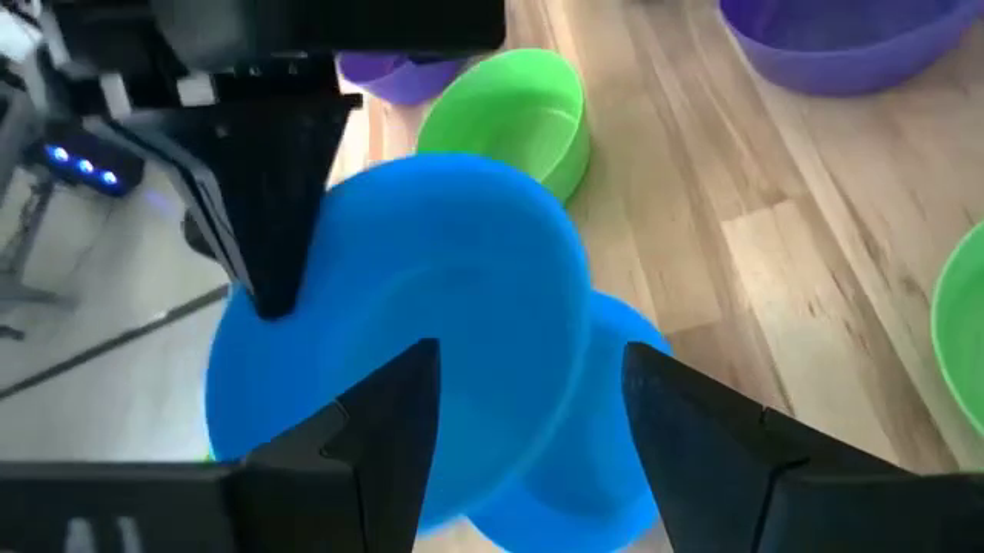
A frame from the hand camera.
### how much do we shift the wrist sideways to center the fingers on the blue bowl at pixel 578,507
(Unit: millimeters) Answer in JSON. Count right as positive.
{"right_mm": 26}

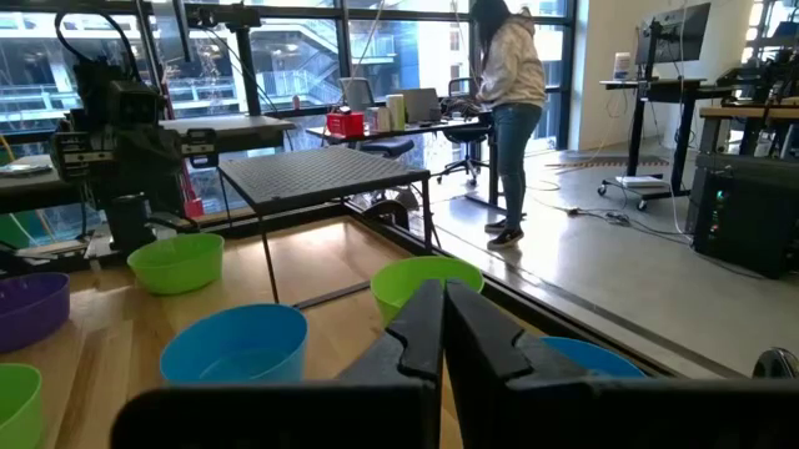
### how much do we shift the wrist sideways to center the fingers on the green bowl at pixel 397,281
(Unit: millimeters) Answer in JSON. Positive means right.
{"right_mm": -21}

